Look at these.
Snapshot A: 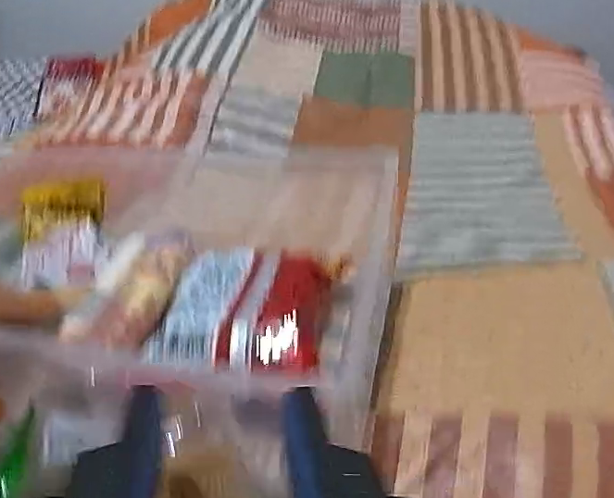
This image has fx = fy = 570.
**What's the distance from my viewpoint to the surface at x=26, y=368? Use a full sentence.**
The distance between the camera and the surface at x=26, y=368 comes out to 8 inches.

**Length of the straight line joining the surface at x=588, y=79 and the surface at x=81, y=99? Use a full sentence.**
As the crow flies, the surface at x=588, y=79 to the surface at x=81, y=99 is 23 inches.

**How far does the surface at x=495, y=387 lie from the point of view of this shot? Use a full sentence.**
From where the picture was taken, the surface at x=495, y=387 is about 9 inches away.

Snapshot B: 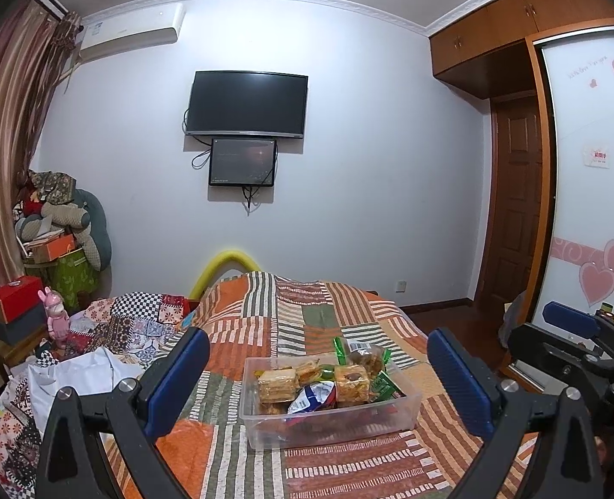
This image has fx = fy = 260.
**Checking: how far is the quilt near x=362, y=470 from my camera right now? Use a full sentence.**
The estimated depth of the quilt near x=362, y=470 from the camera is 10 inches.

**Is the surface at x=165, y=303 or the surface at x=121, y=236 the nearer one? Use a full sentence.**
Looking at the surface at x=165, y=303 and the surface at x=121, y=236, what sits nearer the lens is the surface at x=165, y=303.

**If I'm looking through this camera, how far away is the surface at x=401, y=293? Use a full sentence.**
The surface at x=401, y=293 lies at roughly 79 inches from the camera.

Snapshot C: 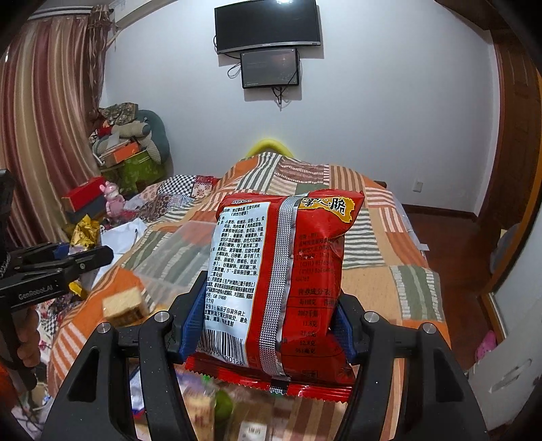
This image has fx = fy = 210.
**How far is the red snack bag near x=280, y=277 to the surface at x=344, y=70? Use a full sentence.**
Going straight from the red snack bag near x=280, y=277 to the surface at x=344, y=70 covers 61 inches.

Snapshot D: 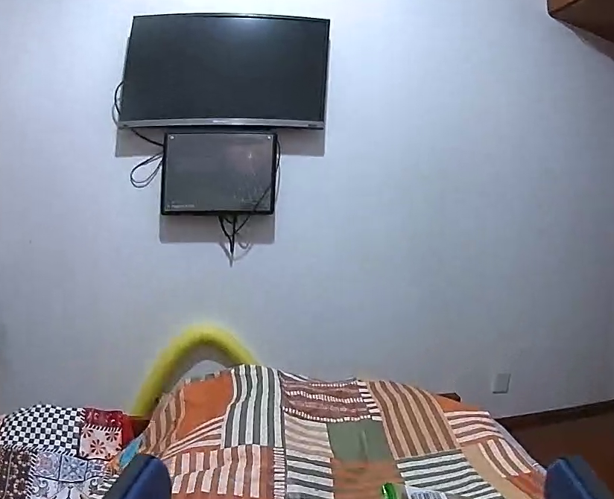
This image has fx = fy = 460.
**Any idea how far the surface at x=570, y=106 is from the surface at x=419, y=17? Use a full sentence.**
The distance from the surface at x=570, y=106 to the surface at x=419, y=17 is 32 inches.

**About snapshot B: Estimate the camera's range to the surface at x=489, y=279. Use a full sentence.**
The surface at x=489, y=279 appears at a camera distance of 76 inches.

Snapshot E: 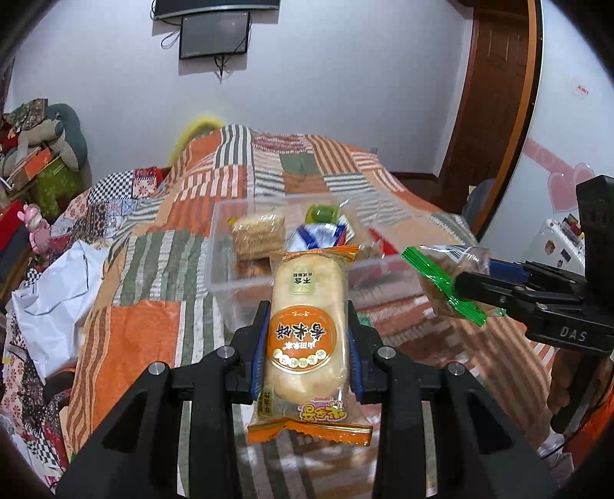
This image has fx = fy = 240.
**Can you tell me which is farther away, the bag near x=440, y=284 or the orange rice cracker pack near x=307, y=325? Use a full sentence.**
Of the pair the bag near x=440, y=284 and the orange rice cracker pack near x=307, y=325, the one farther out is the bag.

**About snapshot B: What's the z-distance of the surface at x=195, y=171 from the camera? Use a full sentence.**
The estimated depth of the surface at x=195, y=171 from the camera is 58 inches.

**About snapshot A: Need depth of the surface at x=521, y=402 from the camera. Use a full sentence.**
The distance from the camera to the surface at x=521, y=402 is 9 inches.

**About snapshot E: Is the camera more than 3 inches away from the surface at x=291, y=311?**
yes

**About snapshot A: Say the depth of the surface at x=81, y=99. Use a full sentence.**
The distance from the camera to the surface at x=81, y=99 is 25 inches.

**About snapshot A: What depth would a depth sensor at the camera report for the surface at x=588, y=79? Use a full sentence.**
Measured from the camera, the surface at x=588, y=79 is 22 inches away.

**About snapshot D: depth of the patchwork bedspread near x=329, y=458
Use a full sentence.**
The patchwork bedspread near x=329, y=458 sits 27 inches from the camera.

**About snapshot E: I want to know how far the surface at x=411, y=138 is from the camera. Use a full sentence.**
The depth of the surface at x=411, y=138 is 71 inches.

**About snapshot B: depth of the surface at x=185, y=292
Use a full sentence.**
The z-distance from the camera to the surface at x=185, y=292 is 63 inches.

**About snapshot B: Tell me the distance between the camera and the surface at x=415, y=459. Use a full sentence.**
The surface at x=415, y=459 sits 10 inches from the camera.

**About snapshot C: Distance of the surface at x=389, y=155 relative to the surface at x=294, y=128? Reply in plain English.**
Straight-line distance, the surface at x=294, y=128 to the surface at x=389, y=155: 30 inches.

